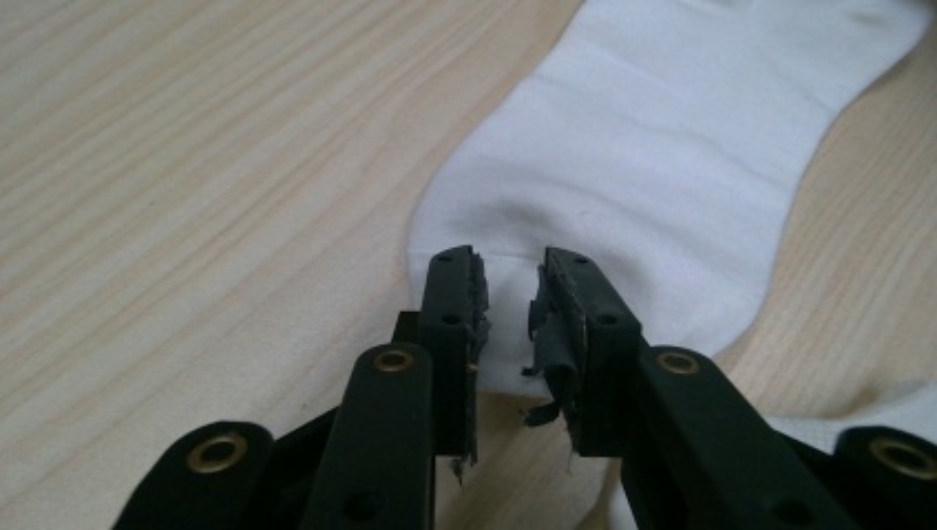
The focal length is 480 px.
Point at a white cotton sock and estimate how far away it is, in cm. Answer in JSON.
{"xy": [633, 164], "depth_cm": 12.0}
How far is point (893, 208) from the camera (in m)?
0.13
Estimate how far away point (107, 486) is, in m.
0.10
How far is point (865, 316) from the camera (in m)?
0.12
